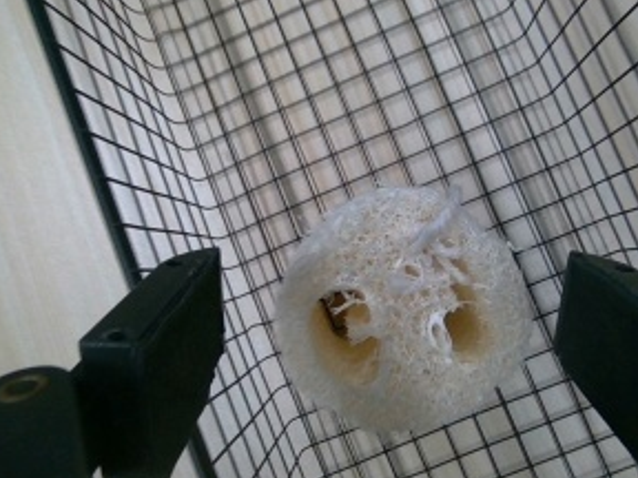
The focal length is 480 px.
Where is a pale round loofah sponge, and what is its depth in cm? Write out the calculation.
Pixel: (404, 313)
Edge pixels: (283, 357), (515, 265)
Size in the image = √((515 − 283)² + (357 − 265)²) = 250 px
Actual size ≈ 5.9 cm
Distance from the camera = focal length × actual size ÷ size in the image = 480 × 5.9 ÷ 250 = 11.3 cm
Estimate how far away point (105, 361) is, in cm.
6.3
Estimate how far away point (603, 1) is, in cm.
18.7
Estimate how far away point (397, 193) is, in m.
0.109
